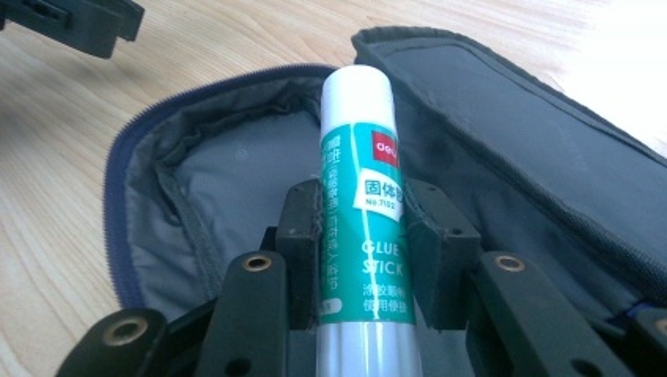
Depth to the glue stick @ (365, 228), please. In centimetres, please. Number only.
8.1
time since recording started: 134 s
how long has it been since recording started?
134 seconds
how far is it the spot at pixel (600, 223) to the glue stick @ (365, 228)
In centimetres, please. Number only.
8.9
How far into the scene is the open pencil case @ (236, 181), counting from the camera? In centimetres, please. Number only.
17.3
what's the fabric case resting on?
it's resting on a light wooden-looking tabletop.
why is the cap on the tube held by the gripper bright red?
it's not red, it's white
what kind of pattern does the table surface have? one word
woodgrain
